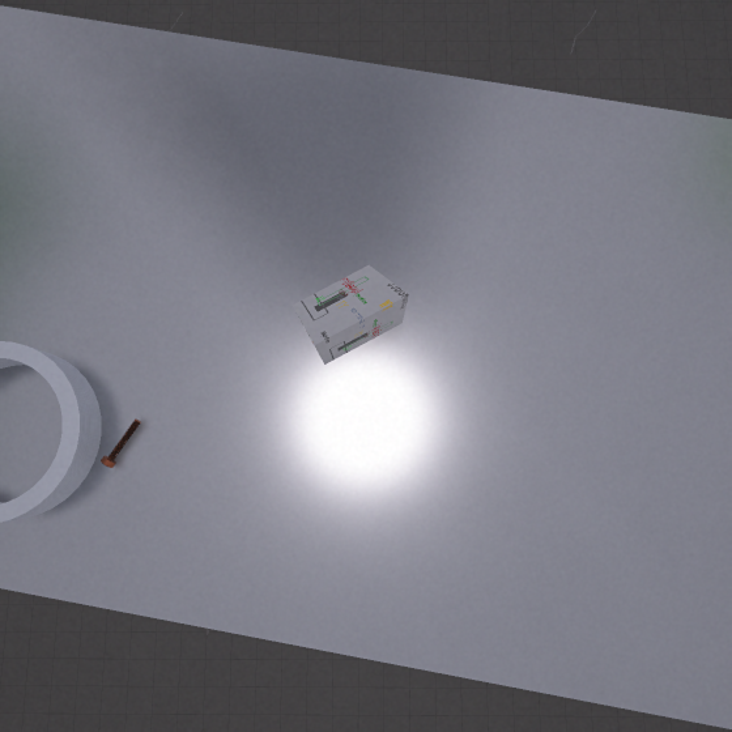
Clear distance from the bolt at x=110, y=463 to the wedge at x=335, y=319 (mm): 103 mm
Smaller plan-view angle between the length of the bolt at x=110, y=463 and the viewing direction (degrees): 36°
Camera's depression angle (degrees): 81°
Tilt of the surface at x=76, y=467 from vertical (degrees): 1°
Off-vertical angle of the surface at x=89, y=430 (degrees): 0°
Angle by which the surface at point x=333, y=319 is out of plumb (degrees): 34°
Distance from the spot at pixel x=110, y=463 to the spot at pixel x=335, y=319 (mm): 146 mm
